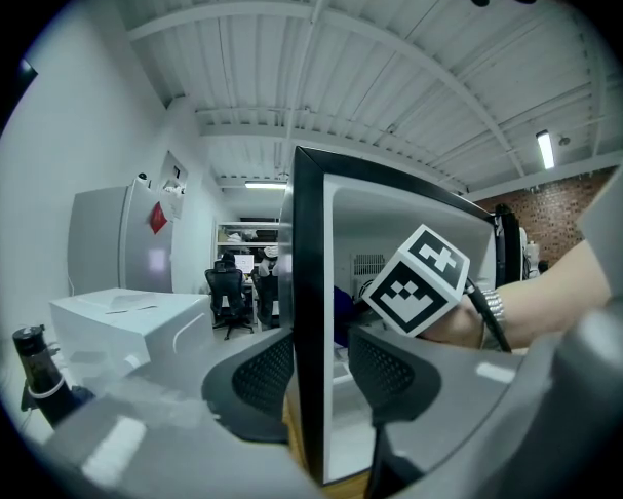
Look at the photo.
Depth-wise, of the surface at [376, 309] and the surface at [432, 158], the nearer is the surface at [376, 309].
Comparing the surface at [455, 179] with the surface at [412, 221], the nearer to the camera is the surface at [412, 221].
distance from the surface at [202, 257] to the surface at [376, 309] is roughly 2.894 metres
